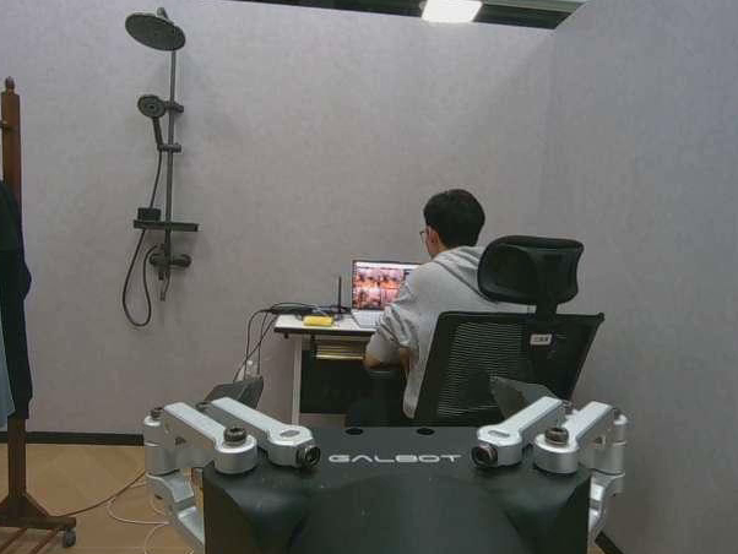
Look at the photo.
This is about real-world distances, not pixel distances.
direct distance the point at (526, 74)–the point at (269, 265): 1.57 metres.
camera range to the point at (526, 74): 2.35 metres.
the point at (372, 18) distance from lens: 2.19 metres.
